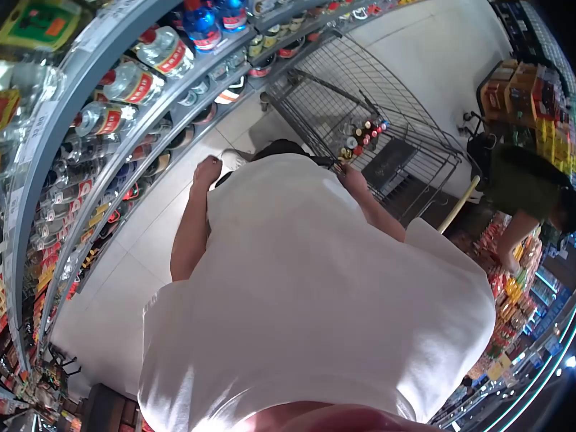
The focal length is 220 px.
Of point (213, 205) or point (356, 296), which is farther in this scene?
point (213, 205)

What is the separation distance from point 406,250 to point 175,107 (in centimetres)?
87.5

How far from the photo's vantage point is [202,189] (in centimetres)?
51.5

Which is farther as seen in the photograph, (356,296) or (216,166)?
(216,166)

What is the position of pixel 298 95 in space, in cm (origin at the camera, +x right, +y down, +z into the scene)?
(5.8, -55.6, 91.7)

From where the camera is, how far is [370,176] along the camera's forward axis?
884mm

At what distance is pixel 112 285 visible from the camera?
144.2 cm

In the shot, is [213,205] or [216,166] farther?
[216,166]

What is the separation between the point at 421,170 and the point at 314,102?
1.800ft

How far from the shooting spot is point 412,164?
2.565 feet

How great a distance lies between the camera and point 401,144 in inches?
33.67

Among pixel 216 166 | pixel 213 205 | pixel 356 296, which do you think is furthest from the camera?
pixel 216 166

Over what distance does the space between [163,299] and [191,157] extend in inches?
41.99

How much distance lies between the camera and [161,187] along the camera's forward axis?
47.82 inches

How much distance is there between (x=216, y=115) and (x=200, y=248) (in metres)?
0.93

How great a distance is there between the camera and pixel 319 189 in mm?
387

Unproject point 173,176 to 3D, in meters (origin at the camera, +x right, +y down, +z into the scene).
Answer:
(-0.698, -0.251, 1.222)

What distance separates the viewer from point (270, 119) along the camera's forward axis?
1.25m

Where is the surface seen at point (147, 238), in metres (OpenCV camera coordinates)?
(-1.005, 0.165, 1.361)

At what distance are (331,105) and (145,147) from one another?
82.5 centimetres

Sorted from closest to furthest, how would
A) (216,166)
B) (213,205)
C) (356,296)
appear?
(356,296) < (213,205) < (216,166)

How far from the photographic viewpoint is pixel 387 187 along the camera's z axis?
827 mm

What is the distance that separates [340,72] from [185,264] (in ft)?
3.21
